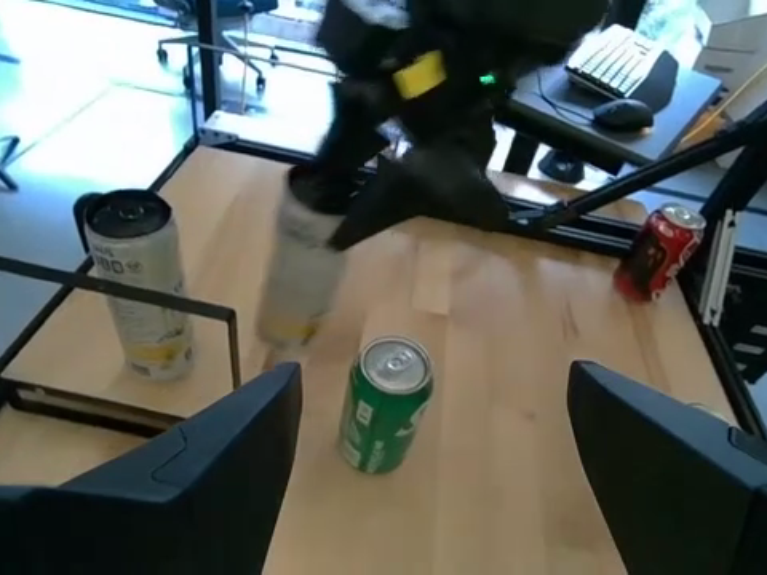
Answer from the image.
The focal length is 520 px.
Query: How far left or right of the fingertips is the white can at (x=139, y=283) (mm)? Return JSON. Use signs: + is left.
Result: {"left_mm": 172}
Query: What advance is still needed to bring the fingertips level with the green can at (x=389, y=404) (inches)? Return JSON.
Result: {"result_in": 9.0}
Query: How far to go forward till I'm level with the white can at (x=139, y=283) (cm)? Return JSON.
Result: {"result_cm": 22.7}
